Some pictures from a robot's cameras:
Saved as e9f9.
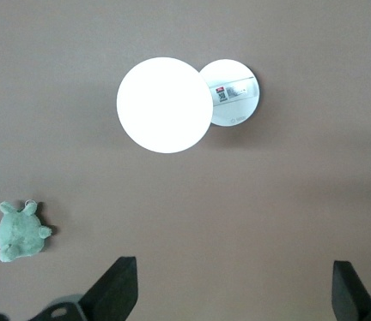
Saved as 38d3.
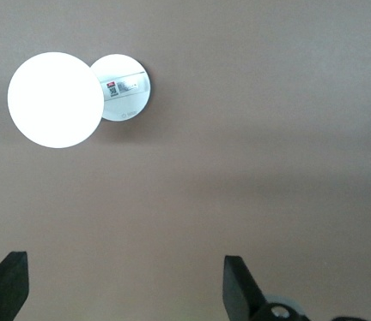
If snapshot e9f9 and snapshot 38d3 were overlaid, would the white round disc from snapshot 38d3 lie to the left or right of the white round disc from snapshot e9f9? Left
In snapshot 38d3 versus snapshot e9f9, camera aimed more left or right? Right
